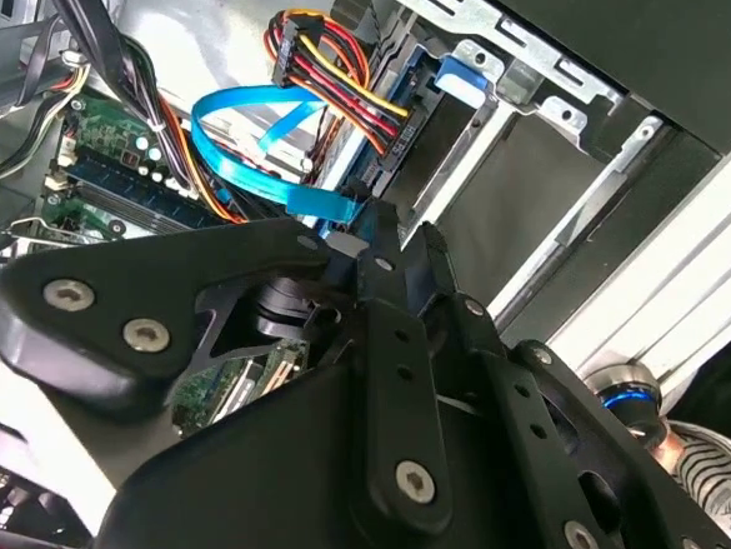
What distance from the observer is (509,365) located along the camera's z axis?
10.1cm

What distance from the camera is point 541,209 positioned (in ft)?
0.743

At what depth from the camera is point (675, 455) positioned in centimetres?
43.6

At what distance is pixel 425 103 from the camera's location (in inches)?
6.63

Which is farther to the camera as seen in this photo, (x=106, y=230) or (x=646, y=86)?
(x=106, y=230)

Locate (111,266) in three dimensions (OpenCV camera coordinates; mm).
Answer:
(-40, -1, 78)

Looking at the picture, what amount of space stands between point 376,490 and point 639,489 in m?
0.055

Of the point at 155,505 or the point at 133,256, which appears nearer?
the point at 155,505

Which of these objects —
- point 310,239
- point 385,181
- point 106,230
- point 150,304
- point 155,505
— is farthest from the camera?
point 106,230

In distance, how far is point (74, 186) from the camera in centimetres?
31.6

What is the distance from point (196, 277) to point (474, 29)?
0.110 m

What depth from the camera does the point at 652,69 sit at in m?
0.143

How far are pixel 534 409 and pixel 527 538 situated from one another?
0.026 meters

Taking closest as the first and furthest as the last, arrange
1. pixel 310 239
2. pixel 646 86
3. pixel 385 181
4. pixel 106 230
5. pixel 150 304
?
pixel 150 304
pixel 310 239
pixel 646 86
pixel 385 181
pixel 106 230

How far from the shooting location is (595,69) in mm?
147

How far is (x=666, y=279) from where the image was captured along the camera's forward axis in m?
0.393

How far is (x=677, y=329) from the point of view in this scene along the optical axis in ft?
1.377

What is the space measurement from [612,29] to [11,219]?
14.02 inches

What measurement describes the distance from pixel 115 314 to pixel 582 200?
0.155 meters

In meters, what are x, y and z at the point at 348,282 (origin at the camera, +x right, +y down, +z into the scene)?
(-0.004, 0.002, 0.115)

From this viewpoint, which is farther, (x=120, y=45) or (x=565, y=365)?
(x=120, y=45)

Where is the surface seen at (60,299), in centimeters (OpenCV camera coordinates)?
(-4.3, 0.3, 6.9)

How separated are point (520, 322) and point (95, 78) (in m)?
0.283
